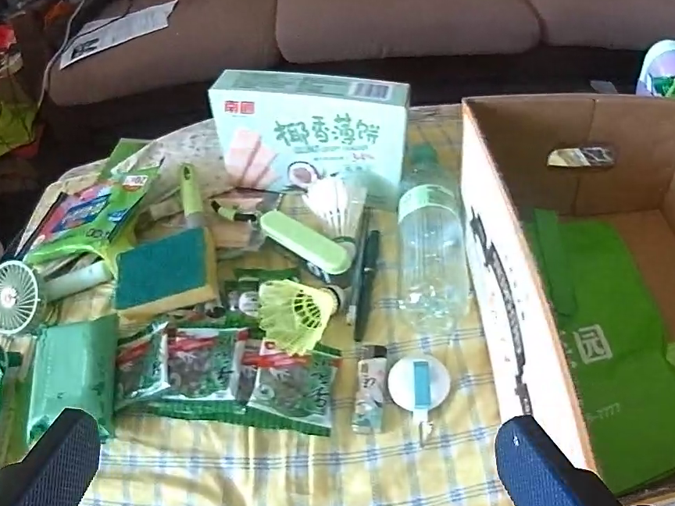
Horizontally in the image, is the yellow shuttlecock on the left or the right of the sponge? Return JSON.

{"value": "right"}

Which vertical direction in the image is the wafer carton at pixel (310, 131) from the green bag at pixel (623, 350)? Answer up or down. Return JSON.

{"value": "up"}

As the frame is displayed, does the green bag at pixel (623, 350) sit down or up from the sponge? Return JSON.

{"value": "down"}

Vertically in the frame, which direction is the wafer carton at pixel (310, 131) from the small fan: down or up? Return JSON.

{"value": "up"}

